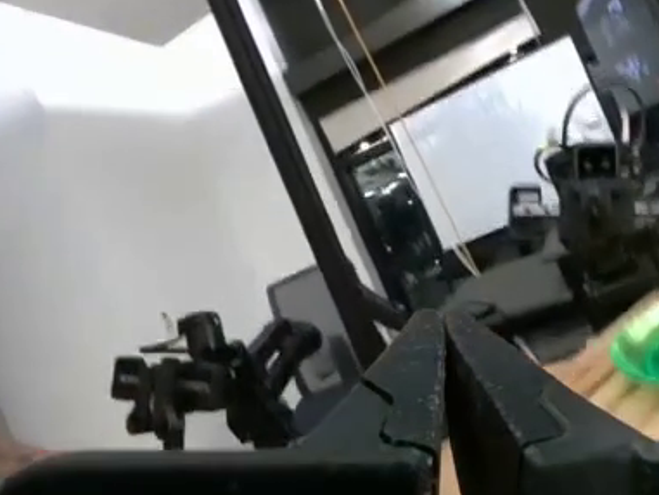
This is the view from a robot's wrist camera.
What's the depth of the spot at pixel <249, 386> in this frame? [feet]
3.2 feet
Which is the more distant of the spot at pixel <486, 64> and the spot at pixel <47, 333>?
the spot at pixel <486, 64>
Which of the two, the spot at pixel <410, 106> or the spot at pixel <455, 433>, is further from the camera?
the spot at pixel <410, 106>
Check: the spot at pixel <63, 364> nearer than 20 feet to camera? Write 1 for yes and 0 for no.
1
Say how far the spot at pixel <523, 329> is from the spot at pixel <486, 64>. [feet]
9.2 feet
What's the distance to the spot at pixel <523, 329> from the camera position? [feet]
3.7 feet
